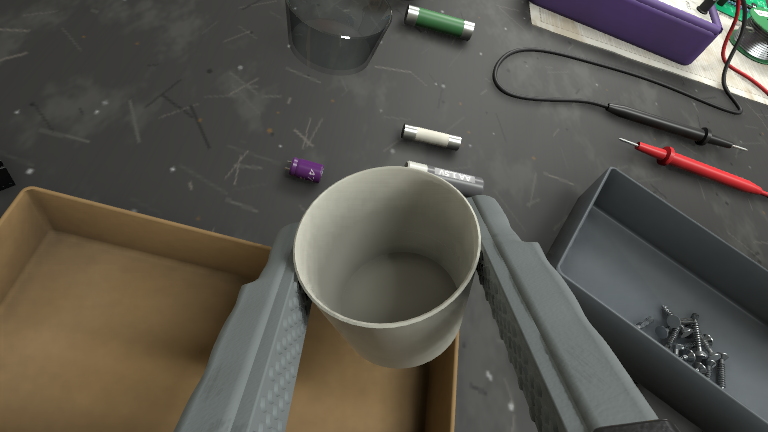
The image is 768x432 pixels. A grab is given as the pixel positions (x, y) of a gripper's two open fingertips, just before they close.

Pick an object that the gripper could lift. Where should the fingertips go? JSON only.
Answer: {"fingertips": [[428, 157], [429, 125]]}

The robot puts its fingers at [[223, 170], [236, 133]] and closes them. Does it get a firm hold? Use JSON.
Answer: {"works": false, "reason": "misses"}

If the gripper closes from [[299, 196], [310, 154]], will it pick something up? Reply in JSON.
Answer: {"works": true}

